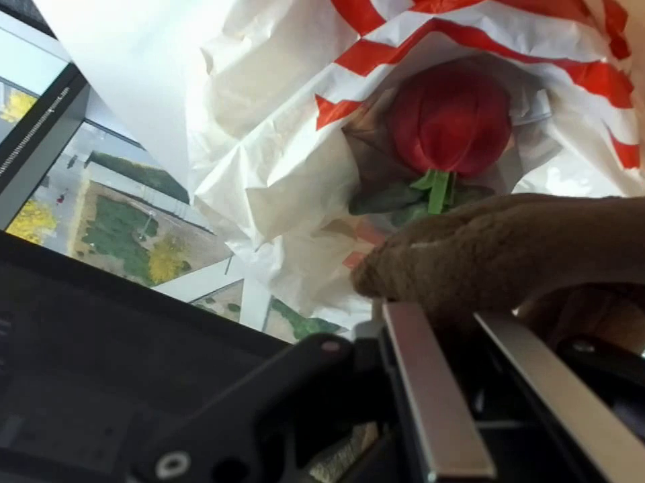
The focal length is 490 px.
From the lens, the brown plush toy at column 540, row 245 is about 0.13 m away.
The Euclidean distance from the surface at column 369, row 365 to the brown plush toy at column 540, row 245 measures 0.06 m.
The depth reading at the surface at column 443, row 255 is 0.14 m.
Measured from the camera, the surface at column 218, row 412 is 0.09 m away.
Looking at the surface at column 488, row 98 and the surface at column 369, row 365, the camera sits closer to the surface at column 369, row 365.
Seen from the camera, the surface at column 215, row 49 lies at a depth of 0.36 m.
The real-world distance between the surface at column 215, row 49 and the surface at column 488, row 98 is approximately 0.19 m.
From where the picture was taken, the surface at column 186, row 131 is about 0.44 m away.
